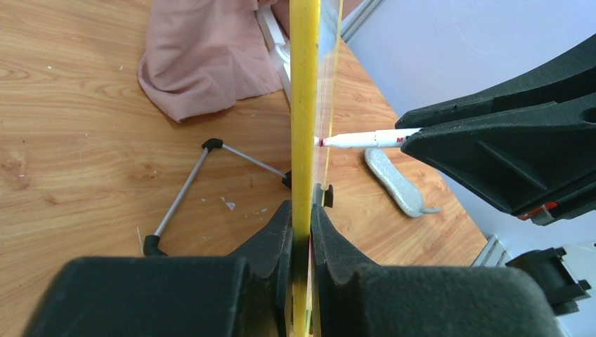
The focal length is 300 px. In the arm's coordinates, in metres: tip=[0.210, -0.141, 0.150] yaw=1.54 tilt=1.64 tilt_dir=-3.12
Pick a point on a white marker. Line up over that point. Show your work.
White marker: at (365, 139)
Going straight down, the gripper lands at: (192, 303)
Offset right in the image ≈ 0.017 m
Offset up in the image ≈ 0.036 m
Image right, in the arm's axes = (cos(yaw), sin(yaw)) = (cos(1.54), sin(1.54)) = (0.031, 1.000)
Image up, in the arm's axes = (-sin(yaw), cos(yaw)) = (-1.000, 0.031)
Move = offset right · image right + offset up · image up = 0.017 · (0.031, 1.000) + 0.036 · (-1.000, 0.031) = (-0.035, 0.018) m
Goal = tip + move = (0.210, -0.141) + (-0.035, 0.018) = (0.175, -0.123) m
Distance to move = √((-0.035)² + 0.018²) = 0.039 m
Lined up before the move (within 0.02 m)? 0.039 ≥ 0.02, so no
